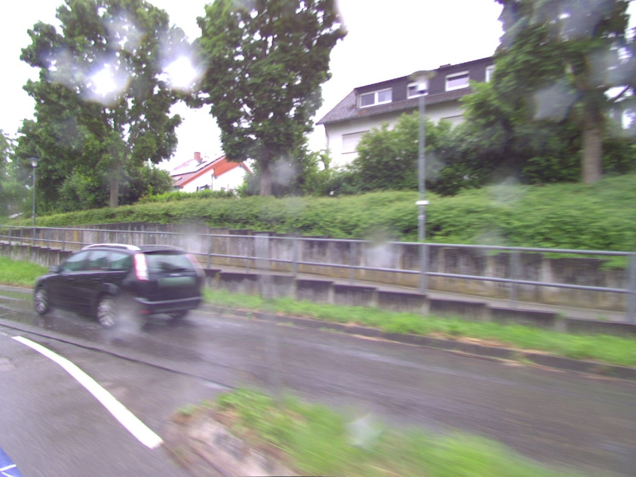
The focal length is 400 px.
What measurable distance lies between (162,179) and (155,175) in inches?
24.9

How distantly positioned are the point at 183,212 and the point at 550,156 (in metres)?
13.1

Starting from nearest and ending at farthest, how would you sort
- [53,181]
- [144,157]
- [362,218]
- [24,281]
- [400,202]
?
[362,218]
[400,202]
[24,281]
[144,157]
[53,181]

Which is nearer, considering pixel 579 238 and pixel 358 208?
pixel 579 238

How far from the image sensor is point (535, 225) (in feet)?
28.5

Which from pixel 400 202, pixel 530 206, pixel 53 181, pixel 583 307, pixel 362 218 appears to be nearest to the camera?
pixel 583 307

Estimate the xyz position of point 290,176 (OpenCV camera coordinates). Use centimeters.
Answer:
(-138, -296, 1951)

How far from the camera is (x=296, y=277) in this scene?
1026 centimetres

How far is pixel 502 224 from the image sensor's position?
9013mm

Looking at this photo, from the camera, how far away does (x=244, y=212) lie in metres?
13.2

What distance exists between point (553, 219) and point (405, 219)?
10.2 ft

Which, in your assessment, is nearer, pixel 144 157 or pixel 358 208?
pixel 358 208

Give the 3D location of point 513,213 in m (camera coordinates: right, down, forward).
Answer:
(4.29, -0.53, 9.09)

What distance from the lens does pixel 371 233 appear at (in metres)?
10.7

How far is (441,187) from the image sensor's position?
50.3 ft

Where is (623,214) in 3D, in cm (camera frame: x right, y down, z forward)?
(580, -45, 801)

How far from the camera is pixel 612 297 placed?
7.62 m

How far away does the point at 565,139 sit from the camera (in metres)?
14.1

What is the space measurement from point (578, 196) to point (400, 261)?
3.92 metres

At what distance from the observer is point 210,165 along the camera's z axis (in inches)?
1809

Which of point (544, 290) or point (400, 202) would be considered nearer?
point (544, 290)

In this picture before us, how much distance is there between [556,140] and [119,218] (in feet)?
57.9

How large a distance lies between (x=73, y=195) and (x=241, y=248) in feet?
67.9
